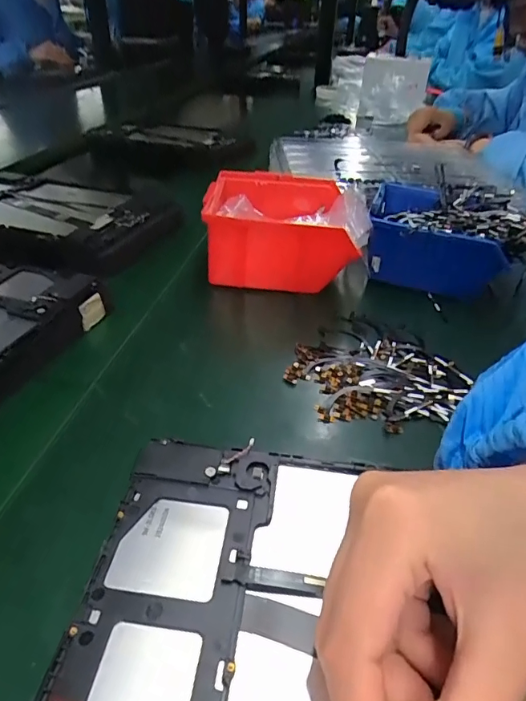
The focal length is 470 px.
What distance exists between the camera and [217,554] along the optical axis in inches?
7.57

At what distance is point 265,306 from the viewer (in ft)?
1.33

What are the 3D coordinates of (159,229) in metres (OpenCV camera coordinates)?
(-0.108, -0.127, 0.496)

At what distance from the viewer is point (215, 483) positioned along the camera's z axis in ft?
0.72

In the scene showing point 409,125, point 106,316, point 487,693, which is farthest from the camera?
point 409,125

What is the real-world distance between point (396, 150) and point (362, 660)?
603 mm

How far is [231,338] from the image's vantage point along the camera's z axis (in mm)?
375

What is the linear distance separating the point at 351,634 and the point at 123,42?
1648 millimetres

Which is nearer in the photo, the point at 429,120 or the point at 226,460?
the point at 226,460

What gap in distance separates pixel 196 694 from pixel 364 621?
66mm

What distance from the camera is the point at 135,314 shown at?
397mm

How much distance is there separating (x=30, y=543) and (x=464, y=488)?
0.20 m

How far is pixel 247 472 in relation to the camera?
0.22m

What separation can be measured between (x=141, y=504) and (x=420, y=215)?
0.35m

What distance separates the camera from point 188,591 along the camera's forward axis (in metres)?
0.18

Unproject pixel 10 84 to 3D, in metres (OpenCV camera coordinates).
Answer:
(-0.639, -0.674, 1.198)

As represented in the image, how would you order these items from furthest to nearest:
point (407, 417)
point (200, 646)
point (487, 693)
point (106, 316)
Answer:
point (106, 316), point (407, 417), point (200, 646), point (487, 693)

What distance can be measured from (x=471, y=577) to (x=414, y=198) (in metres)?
0.40

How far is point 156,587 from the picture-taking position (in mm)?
181

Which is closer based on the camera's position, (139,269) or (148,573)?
(148,573)

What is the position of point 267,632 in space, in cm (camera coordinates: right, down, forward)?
(0.2, 10.1, 17.0)

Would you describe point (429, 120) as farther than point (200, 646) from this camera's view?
Yes

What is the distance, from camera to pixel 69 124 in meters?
1.31
